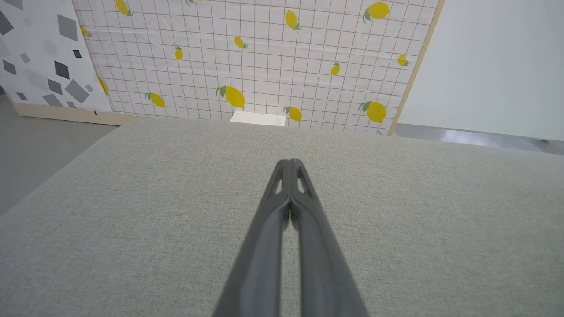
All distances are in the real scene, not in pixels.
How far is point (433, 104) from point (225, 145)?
3.618 feet

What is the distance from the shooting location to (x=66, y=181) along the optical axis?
0.269 meters

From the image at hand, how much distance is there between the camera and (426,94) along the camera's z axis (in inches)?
39.92

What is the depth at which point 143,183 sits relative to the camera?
0.270m

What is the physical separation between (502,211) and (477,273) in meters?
0.119

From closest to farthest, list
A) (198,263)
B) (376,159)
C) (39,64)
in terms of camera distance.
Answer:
(198,263)
(376,159)
(39,64)

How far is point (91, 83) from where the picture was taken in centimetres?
91.3

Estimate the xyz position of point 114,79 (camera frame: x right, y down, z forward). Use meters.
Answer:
(-0.704, -0.300, 0.899)

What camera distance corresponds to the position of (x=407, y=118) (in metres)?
1.091

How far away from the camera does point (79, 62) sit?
858 millimetres

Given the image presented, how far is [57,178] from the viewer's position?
273mm

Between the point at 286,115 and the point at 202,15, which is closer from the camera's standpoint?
the point at 202,15

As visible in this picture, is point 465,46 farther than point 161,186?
Yes

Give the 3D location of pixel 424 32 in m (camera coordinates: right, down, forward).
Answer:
(0.496, -0.404, 0.727)

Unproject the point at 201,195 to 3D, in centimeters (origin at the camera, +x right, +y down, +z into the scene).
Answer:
(-9.5, 5.5, 26.1)

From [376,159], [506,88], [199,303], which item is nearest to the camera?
[199,303]

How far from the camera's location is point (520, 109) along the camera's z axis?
1.016m

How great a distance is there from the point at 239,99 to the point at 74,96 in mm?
774

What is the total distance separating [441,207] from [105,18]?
112.1 cm

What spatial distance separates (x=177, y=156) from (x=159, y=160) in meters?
0.025

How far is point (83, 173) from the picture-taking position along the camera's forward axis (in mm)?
282

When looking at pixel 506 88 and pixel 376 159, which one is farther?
pixel 506 88

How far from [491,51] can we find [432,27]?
42.7cm
